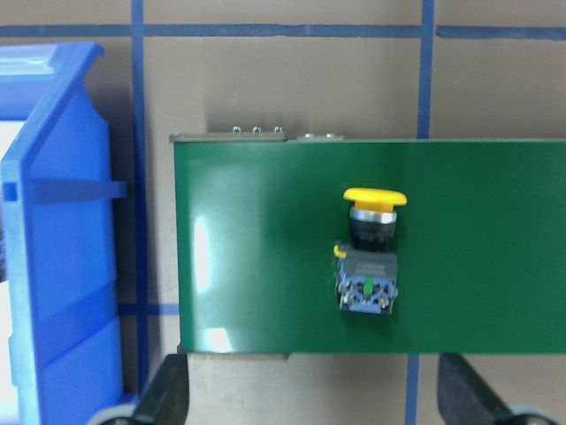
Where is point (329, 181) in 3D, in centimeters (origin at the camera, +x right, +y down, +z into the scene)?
(3.0, -2.2, 28.3)

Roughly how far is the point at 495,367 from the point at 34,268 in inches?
14.50

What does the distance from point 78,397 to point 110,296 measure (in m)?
0.084

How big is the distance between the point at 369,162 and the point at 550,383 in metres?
0.270

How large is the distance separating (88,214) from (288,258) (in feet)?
0.500

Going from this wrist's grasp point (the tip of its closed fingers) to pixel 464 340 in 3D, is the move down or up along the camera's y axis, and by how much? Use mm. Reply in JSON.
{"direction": "down", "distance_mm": 32}

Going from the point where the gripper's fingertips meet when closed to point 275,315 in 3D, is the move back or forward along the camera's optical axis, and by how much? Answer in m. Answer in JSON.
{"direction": "forward", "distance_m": 0.131}

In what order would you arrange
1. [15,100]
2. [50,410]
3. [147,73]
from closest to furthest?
[50,410] → [15,100] → [147,73]

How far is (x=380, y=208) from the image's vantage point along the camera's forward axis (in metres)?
0.279

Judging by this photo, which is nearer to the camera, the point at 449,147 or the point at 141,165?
the point at 449,147

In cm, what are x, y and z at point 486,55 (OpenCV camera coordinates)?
(16.6, -13.1, 33.7)

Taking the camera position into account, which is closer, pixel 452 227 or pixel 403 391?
pixel 452 227

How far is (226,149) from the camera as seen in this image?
0.281 meters

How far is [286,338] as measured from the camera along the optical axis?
0.957 feet

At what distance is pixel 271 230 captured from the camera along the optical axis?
0.942 feet

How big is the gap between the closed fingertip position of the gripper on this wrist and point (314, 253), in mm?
131

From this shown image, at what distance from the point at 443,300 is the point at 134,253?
255mm

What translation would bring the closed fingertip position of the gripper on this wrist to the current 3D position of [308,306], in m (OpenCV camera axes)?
(0.004, 0.008, 0.130)

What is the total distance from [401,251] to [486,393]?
17.5 cm

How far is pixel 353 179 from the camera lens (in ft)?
0.928

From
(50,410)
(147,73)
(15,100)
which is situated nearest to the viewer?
(50,410)

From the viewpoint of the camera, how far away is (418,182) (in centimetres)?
28.2

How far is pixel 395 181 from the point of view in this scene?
0.927ft

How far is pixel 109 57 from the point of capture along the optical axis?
1.132ft

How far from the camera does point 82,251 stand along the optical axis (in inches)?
11.70

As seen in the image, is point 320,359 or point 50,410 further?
point 320,359

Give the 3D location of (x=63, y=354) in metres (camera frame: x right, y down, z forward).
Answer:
(-0.147, 0.093, 0.270)
